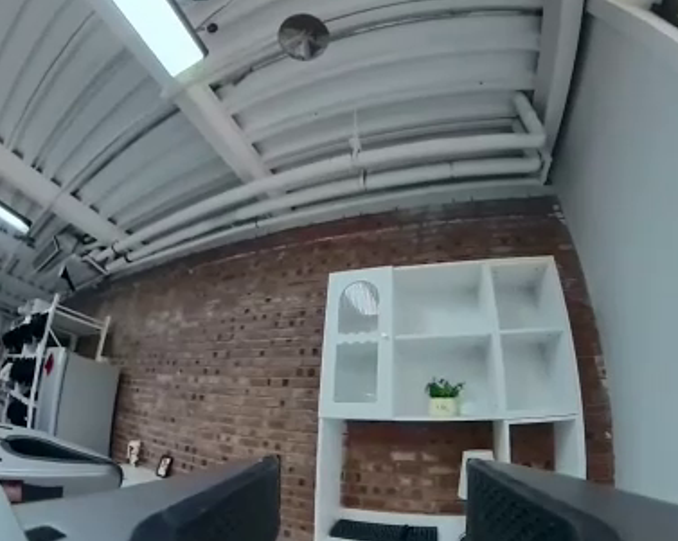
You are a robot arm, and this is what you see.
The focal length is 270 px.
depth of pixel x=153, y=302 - 228.4 cm
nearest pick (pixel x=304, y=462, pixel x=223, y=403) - pixel x=304, y=462
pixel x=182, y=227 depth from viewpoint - 212.9 cm
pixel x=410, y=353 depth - 118.8 cm
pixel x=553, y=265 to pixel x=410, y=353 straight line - 74.9 cm
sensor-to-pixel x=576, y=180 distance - 117.2 cm
